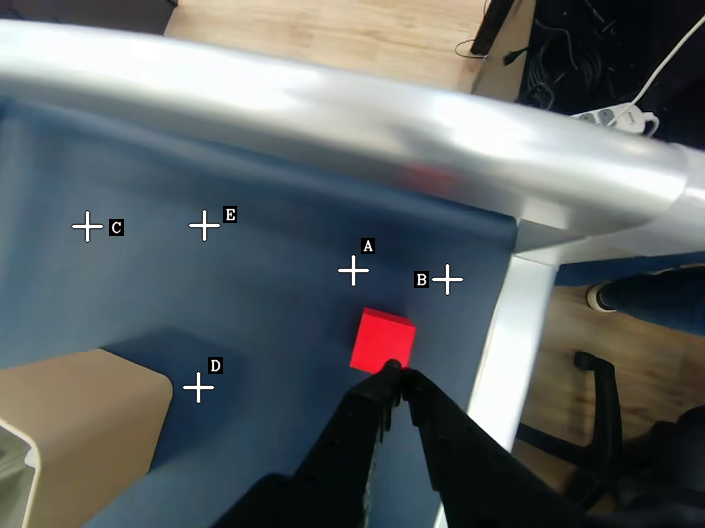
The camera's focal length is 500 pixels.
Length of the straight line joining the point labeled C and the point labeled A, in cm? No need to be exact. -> around 12 centimetres
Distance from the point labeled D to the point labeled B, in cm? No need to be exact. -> around 12 centimetres
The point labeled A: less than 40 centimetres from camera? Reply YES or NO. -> YES
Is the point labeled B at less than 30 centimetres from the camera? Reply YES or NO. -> YES
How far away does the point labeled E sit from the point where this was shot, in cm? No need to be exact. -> around 21 centimetres
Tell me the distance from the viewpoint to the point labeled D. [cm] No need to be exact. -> around 21 centimetres
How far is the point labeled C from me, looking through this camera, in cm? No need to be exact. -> around 21 centimetres
